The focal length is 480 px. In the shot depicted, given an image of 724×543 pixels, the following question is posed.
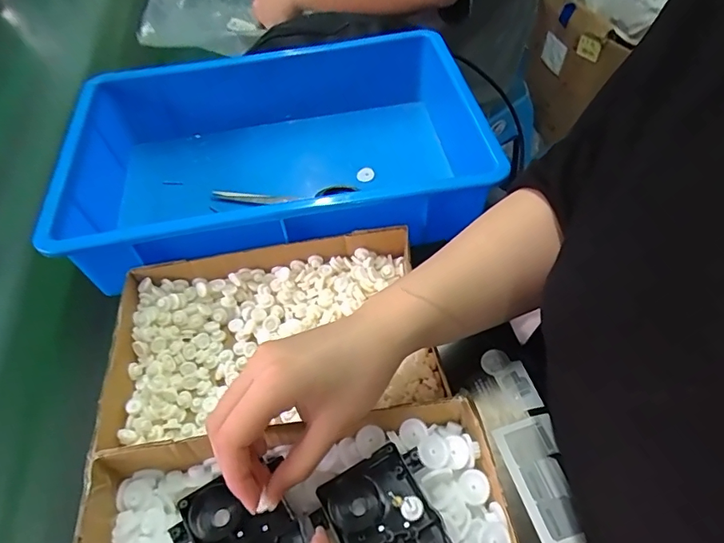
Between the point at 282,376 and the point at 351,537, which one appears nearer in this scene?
the point at 282,376

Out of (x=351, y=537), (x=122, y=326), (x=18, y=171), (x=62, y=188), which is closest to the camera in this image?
(x=351, y=537)

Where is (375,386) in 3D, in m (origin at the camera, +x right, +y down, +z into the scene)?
(0.009, 0.072, 0.301)

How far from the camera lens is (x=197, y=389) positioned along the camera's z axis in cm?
39.8

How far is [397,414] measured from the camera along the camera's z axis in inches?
13.30

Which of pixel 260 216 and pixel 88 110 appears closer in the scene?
pixel 260 216

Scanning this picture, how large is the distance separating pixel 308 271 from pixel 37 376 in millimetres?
272

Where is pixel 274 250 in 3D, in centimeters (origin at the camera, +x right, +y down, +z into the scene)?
(-7.9, -1.9, 43.6)

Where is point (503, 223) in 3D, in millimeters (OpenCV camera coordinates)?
(106, -36, 365)

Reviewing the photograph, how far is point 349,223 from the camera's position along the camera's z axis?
0.43m

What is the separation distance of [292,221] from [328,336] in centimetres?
14.1

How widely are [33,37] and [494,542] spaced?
5.751 feet

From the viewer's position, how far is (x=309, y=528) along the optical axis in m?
0.32

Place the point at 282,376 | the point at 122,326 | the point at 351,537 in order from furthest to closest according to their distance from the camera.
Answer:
1. the point at 122,326
2. the point at 351,537
3. the point at 282,376

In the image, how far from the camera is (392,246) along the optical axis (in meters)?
0.45

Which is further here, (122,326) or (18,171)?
(18,171)

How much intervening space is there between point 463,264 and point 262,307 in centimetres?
19.2

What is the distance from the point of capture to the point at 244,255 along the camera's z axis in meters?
0.43

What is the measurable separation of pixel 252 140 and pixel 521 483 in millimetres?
478

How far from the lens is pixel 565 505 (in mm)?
336

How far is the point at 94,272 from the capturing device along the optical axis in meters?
0.43

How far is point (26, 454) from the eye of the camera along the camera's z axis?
15.92 inches

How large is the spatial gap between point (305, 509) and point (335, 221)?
0.750 ft
